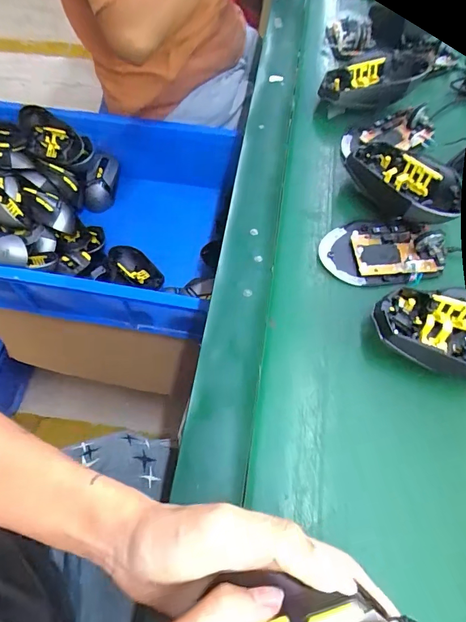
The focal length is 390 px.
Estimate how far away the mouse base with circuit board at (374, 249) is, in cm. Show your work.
Edge pixels: (317, 254), (447, 251)
Real size ≈ 11.7 cm
Size in pixels = sqrt((447 - 317)^2 + (254 - 251)^2) = 130 px
Depth = focal length * real size / size in pixels = 390 * 11.7 / 130 = 35.1 cm
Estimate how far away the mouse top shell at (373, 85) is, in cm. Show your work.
Edge pixels: (318, 99), (428, 62)
Real size ≈ 13.3 cm
Size in pixels = sqrt((428 - 318)^2 + (99 - 62)^2) = 116 px
Depth = focal length * real size / size in pixels = 390 * 13.3 / 116 = 44.7 cm
